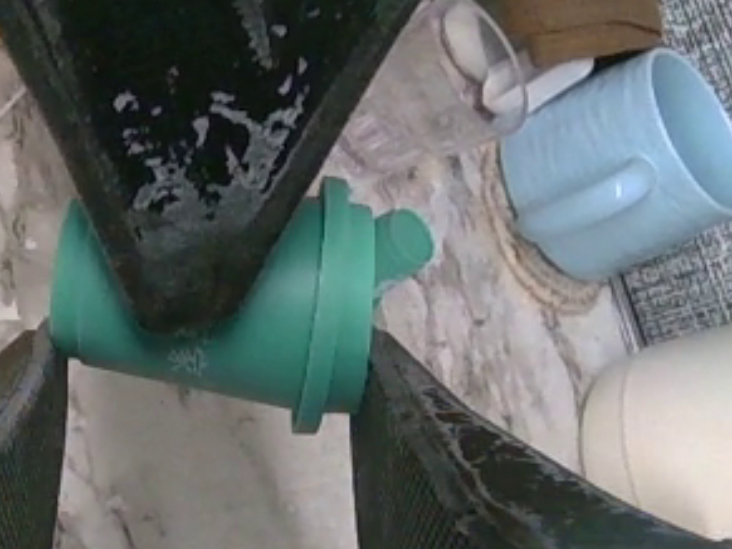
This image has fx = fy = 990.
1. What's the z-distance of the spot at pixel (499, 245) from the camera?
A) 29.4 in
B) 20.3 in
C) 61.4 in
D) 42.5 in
B)
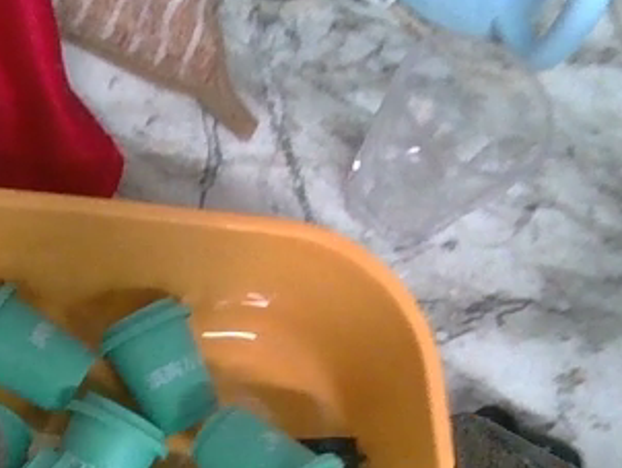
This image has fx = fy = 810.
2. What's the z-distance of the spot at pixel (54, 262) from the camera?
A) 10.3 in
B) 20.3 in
A)
